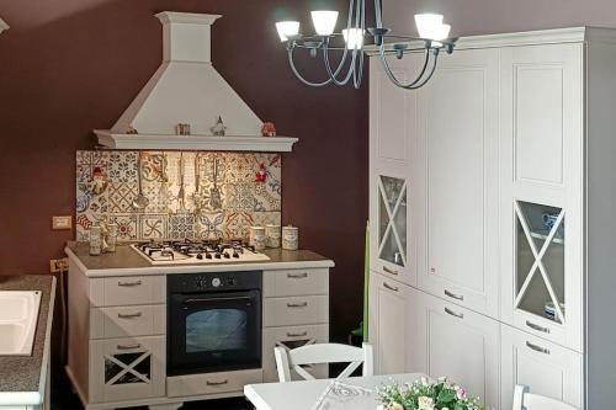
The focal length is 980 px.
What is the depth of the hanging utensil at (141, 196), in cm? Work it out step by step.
Edge pixels: (140, 153), (140, 210)
True size ~ 34.8 cm
Size in the image = 210 - 153 = 57 px
Distance from the camera = focal length * true size / size in the image = 980 * 34.8 / 57 = 598.3 cm
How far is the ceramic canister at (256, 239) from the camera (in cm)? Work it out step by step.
Edge pixels: (257, 226), (257, 250)
True size ~ 15.2 cm
Size in the image = 250 - 226 = 24 px
Distance from the camera = focal length * true size / size in the image = 980 * 15.2 / 24 = 620.7 cm
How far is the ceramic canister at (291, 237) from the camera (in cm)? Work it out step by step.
Edge pixels: (290, 225), (290, 250)
True size ~ 15.8 cm
Size in the image = 250 - 225 = 25 px
Distance from the camera = focal length * true size / size in the image = 980 * 15.8 / 25 = 619.4 cm
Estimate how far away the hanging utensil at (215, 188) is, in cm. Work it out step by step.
Edge pixels: (215, 157), (215, 209)
True size ~ 32.9 cm
Size in the image = 209 - 157 = 52 px
Distance from the camera = focal length * true size / size in the image = 980 * 32.9 / 52 = 620.0 cm
